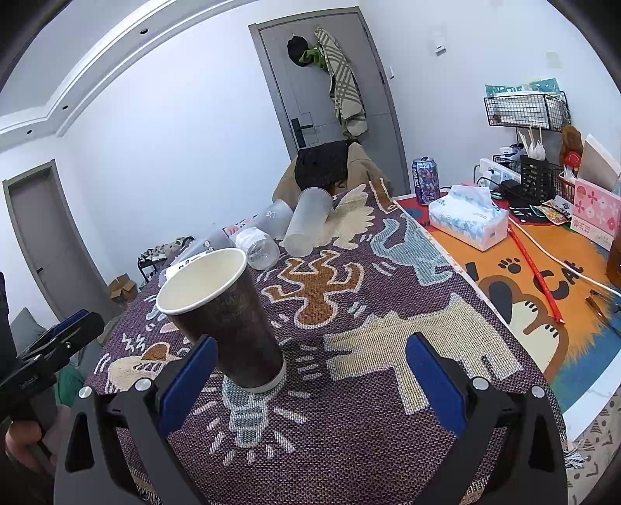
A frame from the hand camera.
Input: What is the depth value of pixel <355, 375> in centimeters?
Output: 21.6 cm
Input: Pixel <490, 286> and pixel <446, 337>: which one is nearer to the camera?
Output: pixel <446, 337>
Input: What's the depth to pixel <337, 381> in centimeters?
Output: 21.7 cm
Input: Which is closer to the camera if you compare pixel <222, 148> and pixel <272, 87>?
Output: pixel <272, 87>
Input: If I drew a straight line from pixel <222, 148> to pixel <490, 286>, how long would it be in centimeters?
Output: 193.0 cm
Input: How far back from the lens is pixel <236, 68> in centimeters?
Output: 130.9 cm
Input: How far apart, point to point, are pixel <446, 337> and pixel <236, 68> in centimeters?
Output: 207.1 cm
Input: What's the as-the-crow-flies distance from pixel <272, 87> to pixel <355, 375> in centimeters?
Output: 190.2 cm
